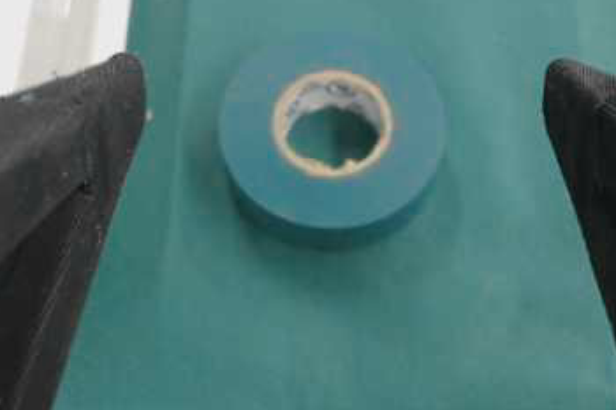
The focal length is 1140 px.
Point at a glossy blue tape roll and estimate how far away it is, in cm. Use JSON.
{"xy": [310, 203], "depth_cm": 34.3}
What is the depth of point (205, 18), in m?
0.399
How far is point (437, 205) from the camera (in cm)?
36.3
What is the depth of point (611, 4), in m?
0.409
